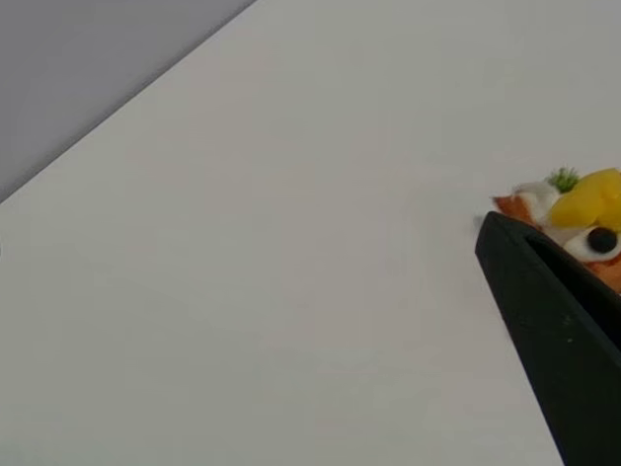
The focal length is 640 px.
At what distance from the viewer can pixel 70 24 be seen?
18.77 inches

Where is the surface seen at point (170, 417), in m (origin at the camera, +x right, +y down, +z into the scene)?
(-0.083, 0.109, 0.364)

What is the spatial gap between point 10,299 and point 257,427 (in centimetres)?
21.1

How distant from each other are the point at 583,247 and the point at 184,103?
33.2 centimetres

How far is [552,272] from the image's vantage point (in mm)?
108

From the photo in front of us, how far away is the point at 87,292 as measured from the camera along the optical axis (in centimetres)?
42.8

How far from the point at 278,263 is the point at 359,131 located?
129 mm

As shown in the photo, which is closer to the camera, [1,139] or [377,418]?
[377,418]

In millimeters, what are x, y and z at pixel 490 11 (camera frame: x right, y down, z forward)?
(142, -180, 560)

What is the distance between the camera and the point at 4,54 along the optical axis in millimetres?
444

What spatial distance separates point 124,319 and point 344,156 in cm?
19.7

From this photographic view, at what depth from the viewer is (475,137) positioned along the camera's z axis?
1.558ft

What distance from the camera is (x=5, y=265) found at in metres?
0.453

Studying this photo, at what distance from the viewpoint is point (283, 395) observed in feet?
1.205

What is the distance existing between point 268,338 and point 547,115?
25.3 centimetres

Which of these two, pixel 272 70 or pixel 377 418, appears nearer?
pixel 377 418

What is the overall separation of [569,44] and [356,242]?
236mm

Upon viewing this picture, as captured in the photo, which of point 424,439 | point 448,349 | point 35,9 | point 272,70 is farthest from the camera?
point 272,70

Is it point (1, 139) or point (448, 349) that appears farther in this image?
point (1, 139)

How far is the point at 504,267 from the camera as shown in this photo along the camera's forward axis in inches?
4.72

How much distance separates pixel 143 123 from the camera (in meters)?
0.534

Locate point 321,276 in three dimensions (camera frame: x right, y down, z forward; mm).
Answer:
(5, 29, 415)

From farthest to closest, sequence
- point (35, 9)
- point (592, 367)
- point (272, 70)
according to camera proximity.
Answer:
point (272, 70) > point (35, 9) > point (592, 367)
